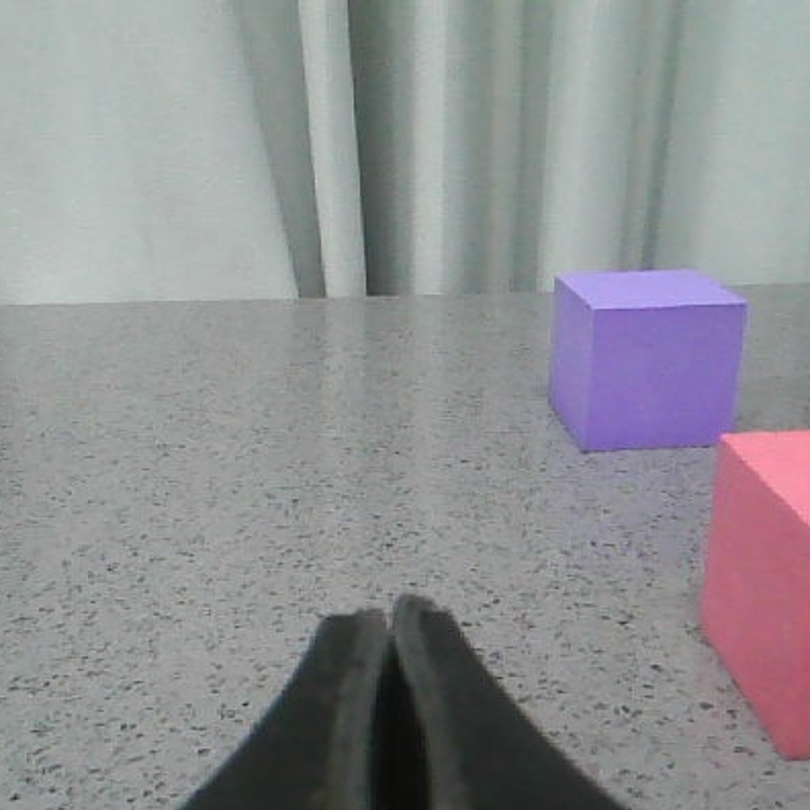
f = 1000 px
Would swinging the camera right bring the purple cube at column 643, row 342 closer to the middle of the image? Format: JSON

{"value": "yes"}

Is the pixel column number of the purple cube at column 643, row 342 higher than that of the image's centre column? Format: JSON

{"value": "yes"}

